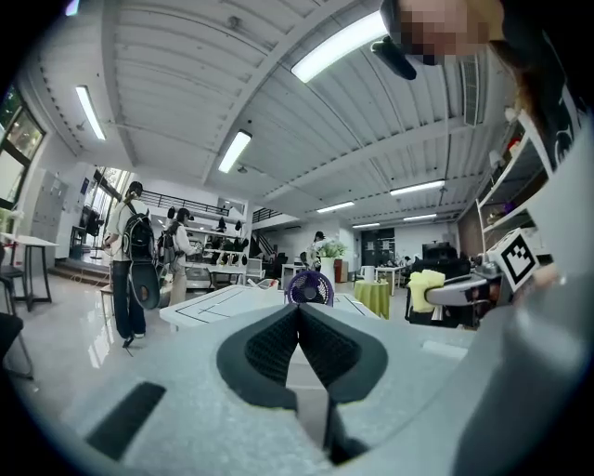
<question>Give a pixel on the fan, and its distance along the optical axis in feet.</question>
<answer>(309,289), 1.5 ft</answer>
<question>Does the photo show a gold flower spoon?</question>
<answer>No</answer>
